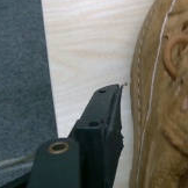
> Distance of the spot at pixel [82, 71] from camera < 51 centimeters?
yes
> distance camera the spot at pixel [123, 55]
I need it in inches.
9.3 inches
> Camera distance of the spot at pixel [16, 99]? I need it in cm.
89.6 centimeters
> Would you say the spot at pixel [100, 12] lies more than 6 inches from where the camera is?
yes
